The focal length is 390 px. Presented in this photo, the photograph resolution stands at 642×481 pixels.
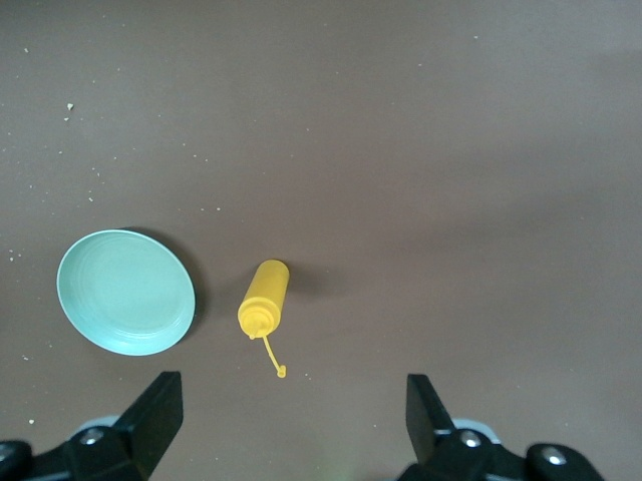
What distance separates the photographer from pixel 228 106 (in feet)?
1.640

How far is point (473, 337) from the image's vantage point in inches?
23.42

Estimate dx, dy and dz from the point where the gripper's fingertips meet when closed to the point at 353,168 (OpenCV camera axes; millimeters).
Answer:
(51, -158, 356)

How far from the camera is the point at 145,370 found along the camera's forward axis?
625 millimetres

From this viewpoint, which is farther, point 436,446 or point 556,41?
point 556,41

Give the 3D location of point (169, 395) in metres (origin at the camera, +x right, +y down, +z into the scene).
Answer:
(-0.055, 0.055, 0.138)

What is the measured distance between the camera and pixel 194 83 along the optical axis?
492 mm

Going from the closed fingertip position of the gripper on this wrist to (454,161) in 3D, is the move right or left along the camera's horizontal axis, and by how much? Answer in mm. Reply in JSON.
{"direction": "right", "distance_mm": 185}

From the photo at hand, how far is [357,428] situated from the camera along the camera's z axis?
0.653 meters

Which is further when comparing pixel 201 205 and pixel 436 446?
pixel 201 205

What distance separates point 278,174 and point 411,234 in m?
0.203

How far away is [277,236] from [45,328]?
402mm

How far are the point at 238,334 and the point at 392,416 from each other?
0.291 meters

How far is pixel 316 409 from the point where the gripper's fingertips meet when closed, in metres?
0.526

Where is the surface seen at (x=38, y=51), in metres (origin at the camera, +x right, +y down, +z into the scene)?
(-0.357, -0.239, 0.483)

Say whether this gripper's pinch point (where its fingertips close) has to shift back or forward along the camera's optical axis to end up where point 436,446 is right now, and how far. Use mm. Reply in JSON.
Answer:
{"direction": "back", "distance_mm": 53}

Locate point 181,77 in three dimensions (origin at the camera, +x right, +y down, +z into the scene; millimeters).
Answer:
(-181, -209, 490)

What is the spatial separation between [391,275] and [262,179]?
22.8 centimetres

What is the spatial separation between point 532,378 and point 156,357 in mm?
602

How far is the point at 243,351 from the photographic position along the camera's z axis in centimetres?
61.0

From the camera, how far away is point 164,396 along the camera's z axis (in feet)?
0.437

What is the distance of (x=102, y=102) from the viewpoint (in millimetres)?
501

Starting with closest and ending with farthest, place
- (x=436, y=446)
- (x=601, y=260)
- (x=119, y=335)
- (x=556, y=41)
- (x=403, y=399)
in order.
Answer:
(x=436, y=446), (x=556, y=41), (x=601, y=260), (x=119, y=335), (x=403, y=399)

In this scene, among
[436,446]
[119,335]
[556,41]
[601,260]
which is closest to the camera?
[436,446]

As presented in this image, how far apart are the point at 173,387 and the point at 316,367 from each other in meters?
0.498

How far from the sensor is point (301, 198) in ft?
1.750

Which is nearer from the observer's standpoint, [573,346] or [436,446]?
[436,446]
